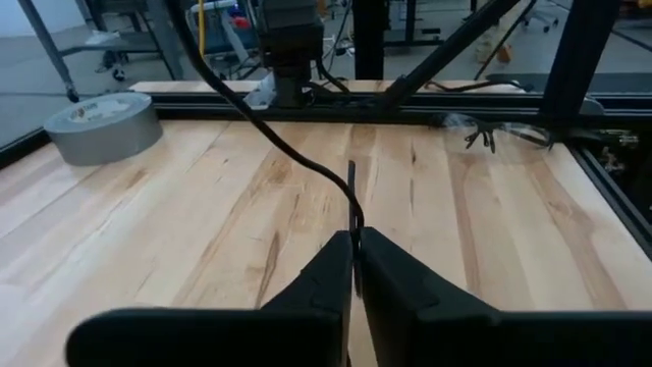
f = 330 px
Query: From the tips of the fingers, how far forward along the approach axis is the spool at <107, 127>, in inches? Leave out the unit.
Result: 12.6
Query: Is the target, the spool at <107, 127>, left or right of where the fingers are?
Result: left
